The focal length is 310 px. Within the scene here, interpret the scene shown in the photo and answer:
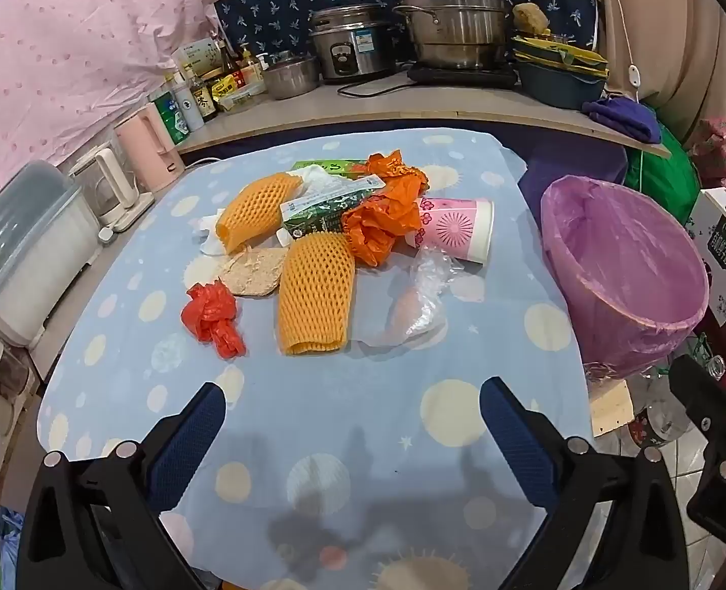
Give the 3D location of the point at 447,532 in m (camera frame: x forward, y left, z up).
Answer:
(0.156, -0.057, -0.155)

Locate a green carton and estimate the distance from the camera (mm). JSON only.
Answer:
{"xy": [324, 212], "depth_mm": 322}

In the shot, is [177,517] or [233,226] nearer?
[177,517]

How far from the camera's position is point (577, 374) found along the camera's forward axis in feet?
0.693

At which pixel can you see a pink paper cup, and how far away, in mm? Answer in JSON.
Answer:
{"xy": [456, 228], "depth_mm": 274}

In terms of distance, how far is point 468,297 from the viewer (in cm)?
27.5

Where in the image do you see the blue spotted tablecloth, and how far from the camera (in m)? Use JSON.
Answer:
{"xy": [349, 418], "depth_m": 0.220}

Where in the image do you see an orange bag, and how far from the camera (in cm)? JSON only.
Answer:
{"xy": [382, 220], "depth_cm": 27.2}

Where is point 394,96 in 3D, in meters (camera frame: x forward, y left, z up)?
(0.610, -0.077, 0.455)

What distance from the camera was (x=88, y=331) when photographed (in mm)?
331

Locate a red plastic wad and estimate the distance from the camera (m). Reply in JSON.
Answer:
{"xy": [213, 319], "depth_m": 0.270}

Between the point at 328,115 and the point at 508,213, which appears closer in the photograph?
the point at 508,213

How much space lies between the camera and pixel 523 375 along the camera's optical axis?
0.723 feet

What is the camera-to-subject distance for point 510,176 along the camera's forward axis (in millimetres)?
398

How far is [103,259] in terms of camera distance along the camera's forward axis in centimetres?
52.0

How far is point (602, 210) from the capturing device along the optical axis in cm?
33.3

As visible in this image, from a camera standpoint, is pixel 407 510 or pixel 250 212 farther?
pixel 250 212

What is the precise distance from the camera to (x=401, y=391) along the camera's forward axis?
229 millimetres

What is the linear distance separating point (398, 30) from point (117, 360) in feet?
3.964

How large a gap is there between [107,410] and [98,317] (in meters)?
0.181

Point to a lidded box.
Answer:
(25,245)

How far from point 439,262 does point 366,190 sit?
123 mm

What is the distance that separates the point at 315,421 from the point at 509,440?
0.554 ft
